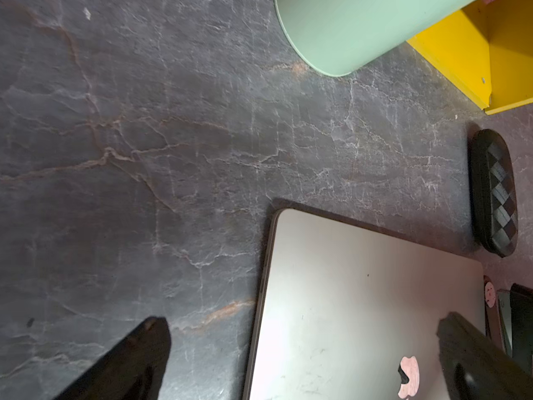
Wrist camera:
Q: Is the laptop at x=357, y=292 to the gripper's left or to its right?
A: right
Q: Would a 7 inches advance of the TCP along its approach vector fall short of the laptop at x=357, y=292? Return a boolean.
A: false
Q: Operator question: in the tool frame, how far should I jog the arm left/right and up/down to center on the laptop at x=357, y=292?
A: right 1.7 inches, then down 3.8 inches
